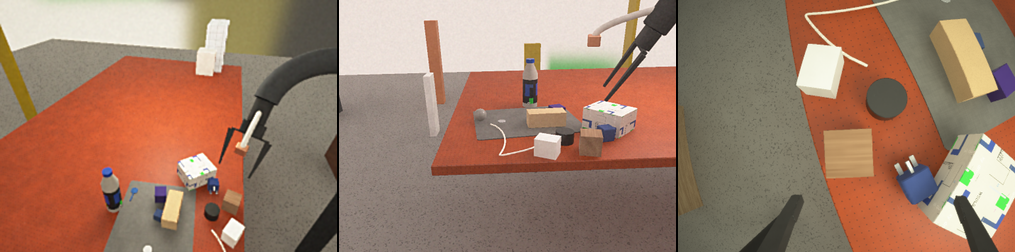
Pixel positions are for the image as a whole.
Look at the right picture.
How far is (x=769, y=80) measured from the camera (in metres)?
0.98

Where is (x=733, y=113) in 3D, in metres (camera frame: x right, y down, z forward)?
(-0.665, -0.083, 0.988)

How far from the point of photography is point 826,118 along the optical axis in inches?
10.14

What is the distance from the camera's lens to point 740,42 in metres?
1.03

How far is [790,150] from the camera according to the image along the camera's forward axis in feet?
3.09

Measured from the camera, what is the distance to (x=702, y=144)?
994 millimetres

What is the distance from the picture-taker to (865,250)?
0.24 meters

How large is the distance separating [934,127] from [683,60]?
1.73 m

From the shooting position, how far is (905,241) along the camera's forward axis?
234 millimetres

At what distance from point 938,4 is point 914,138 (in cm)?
24.2

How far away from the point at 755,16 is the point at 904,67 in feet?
4.07

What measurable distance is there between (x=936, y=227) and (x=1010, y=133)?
0.20 m

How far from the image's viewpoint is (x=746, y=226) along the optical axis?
930 mm

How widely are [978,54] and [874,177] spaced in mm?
222

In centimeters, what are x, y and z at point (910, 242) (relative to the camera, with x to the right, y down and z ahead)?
(9.1, 17.2, 23.3)

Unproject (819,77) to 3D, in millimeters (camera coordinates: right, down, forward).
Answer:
(-31, -56, 216)

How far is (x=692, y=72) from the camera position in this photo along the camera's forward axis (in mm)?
1050
